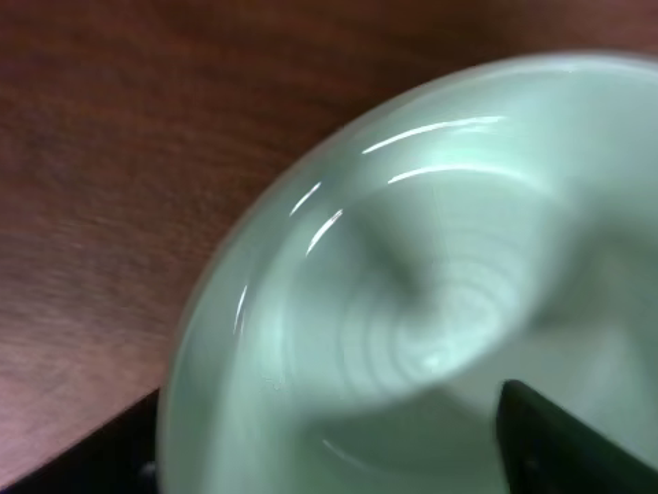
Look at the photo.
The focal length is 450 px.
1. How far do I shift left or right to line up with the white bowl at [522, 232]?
right: 5cm
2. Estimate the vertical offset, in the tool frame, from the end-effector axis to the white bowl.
up: 3cm
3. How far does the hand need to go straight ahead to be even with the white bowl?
3cm
